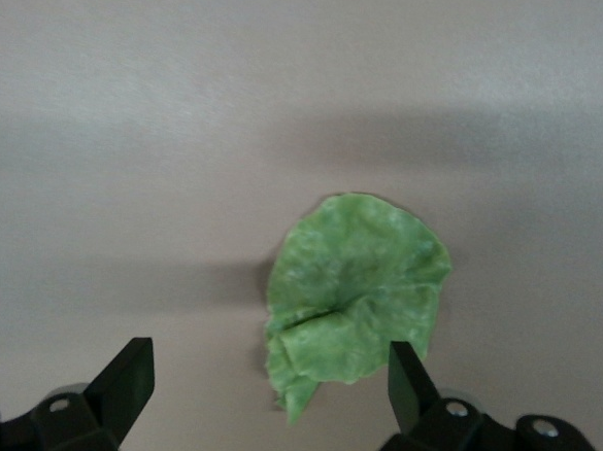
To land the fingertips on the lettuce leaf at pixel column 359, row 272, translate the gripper 4.7 centimetres to the right, 1.8 centimetres up and 7.7 centimetres forward.
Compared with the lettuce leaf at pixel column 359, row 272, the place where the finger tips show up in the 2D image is lower.
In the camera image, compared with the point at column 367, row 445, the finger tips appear higher.
